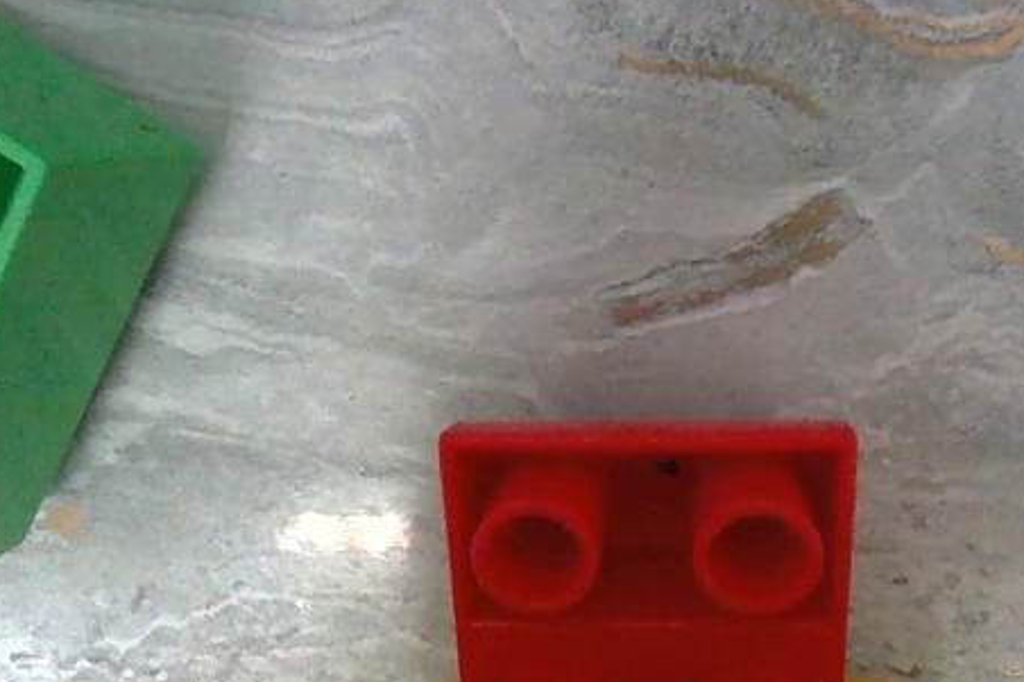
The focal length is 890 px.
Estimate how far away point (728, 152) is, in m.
0.078
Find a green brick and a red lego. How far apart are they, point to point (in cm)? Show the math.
Green brick: at (53, 184), depth ≈ 6.2 cm
Red lego: at (651, 574), depth ≈ 7.3 cm
Gap across the image ≈ 5.2 cm
Depth gap = 7.3 - 6.2 = 1.1 cm
Straight-line distance = √(gap across the image² + depth gap²) = √(5.2² + 1.1²) = 5.3 cm
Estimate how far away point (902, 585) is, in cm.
8.9
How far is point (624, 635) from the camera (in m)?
0.071
